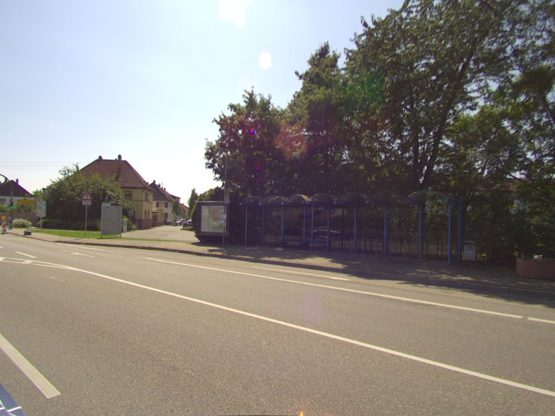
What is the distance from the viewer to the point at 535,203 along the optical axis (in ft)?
48.7

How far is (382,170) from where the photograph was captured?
16161 millimetres

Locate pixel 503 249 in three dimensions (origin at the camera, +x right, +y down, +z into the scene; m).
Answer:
(8.77, 1.57, 13.94)

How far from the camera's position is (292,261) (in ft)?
44.5

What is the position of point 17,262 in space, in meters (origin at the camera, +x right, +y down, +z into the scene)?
(-8.51, 1.75, 10.92)

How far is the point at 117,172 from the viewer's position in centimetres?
5864

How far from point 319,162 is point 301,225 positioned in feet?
13.1

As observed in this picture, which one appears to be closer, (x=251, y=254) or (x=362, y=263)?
(x=362, y=263)

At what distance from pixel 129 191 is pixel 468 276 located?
55.3 m

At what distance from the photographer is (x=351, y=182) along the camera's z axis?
708 inches

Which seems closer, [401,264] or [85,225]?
[401,264]

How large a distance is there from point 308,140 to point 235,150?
4.34m

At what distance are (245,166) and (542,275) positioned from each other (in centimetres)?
1372

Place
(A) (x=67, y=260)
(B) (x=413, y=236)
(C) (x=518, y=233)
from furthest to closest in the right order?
(B) (x=413, y=236), (C) (x=518, y=233), (A) (x=67, y=260)

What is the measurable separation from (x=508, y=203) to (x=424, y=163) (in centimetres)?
400

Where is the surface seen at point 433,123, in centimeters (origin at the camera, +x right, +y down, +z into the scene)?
(603, -319, 1377)

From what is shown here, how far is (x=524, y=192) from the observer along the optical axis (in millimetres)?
15108

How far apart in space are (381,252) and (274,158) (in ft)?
26.2

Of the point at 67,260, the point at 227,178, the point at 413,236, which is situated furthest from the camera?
the point at 227,178

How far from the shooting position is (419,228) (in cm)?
1609

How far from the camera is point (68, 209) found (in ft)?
145

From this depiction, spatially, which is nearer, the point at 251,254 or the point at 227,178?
the point at 251,254

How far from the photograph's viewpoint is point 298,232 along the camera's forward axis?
20218mm
